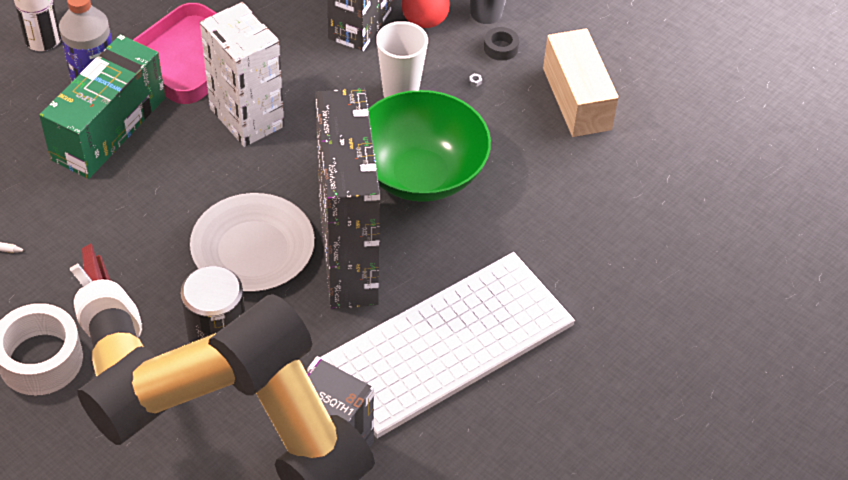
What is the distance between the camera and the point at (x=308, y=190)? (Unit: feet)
Looks like 6.7 feet.
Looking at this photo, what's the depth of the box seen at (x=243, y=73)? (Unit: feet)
It's 6.5 feet away.
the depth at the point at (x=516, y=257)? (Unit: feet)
Roughly 6.4 feet from the viewpoint.
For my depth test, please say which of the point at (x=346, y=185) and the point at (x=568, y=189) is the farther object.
The point at (x=568, y=189).
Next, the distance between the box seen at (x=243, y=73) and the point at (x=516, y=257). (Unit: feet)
About 1.4 feet apart.
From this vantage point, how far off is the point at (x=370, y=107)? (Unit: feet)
About 6.7 feet from the camera.
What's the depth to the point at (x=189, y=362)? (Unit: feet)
4.9 feet from the camera.
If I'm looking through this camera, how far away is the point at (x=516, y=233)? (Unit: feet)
Estimated at 6.6 feet.
